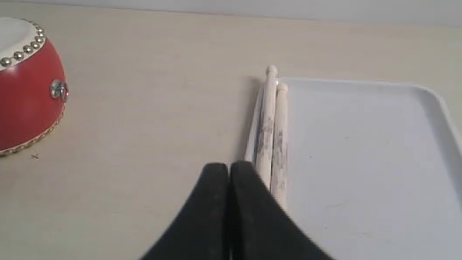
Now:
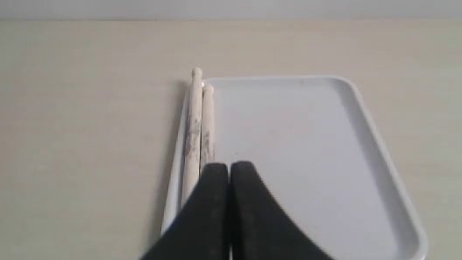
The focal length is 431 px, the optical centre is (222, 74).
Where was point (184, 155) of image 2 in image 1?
[256, 152]
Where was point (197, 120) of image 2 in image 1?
[270, 118]
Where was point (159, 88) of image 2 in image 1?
[233, 83]
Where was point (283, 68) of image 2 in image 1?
[362, 74]
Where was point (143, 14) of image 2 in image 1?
[220, 9]
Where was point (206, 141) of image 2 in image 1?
[279, 140]
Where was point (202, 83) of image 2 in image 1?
[276, 82]
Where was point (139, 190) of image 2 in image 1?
hidden
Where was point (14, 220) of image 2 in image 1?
[93, 195]
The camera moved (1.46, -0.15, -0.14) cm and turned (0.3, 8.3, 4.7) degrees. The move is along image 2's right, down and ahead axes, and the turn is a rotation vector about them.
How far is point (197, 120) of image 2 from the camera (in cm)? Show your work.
Match in image 1: (270, 118)
Lens distortion: small
Corrected for the turn = (270, 118) rotated by (-0.3, -8.3, -4.7) degrees = (211, 118)
Disparity in x = 211 − 197 = 14 px
Pixels from centre = 211 − 222 = -11 px
Depth = (focal length × move right − pixels from centre × move ahead) ÷ disparity = (431 × 1.46 − (-11) × (-0.14)) ÷ 14 = (629.26 − 1.54) ÷ 14 = 627.72 ÷ 14 = 44.8 cm
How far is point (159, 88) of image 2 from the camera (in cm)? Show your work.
Match in image 1: (233, 83)
Lens distortion: small
Corrected for the turn = (233, 83) rotated by (-0.3, -8.3, -4.7) degrees = (171, 87)
Disparity in x = 171 − 159 = 12 px
Pixels from centre = 171 − 222 = -51 px
Depth = (focal length × move right − pixels from centre × move ahead) ÷ disparity = (431 × 1.46 − (-51) × (-0.14)) ÷ 12 = (629.26 − 7.14) ÷ 12 = 622.12 ÷ 12 = 51.8 cm
